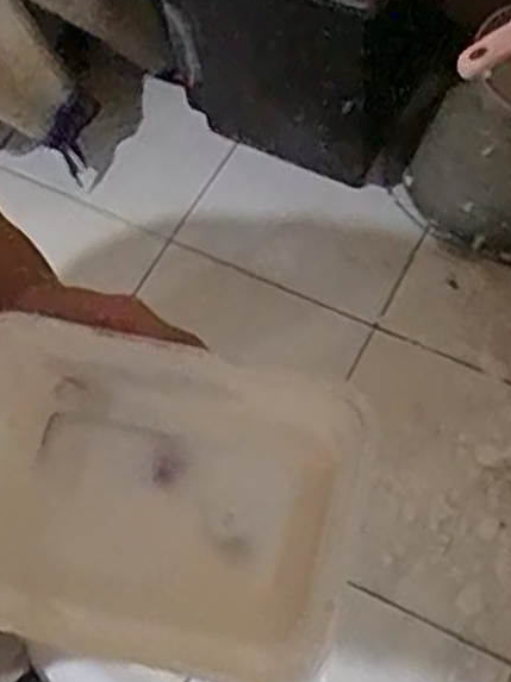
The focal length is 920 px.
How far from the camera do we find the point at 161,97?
3.985 ft

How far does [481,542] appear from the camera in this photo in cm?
99.1

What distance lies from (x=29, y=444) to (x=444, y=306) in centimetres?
79.0

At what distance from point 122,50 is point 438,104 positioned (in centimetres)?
41.5

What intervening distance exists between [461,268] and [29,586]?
850 millimetres

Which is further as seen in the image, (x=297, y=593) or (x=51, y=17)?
(x=51, y=17)

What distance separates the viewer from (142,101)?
3.985 feet

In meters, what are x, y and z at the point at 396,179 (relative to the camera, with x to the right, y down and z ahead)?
(0.180, -0.207, 1.157)

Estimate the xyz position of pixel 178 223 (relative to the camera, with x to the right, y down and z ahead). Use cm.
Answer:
(-10.1, -15.6, 121.8)

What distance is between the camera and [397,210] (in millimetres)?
1176

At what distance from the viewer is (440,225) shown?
114.3 cm

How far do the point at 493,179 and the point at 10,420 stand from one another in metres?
0.790

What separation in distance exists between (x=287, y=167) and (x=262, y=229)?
0.089 m

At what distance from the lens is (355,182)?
119.1cm

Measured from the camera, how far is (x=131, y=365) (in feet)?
1.255

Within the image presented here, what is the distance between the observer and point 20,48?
112.4 cm

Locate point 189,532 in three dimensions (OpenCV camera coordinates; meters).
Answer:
(-0.026, 0.079, 0.382)

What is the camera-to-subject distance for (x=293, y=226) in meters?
1.197

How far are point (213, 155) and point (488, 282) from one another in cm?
40.1

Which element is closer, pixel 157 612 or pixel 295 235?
pixel 157 612
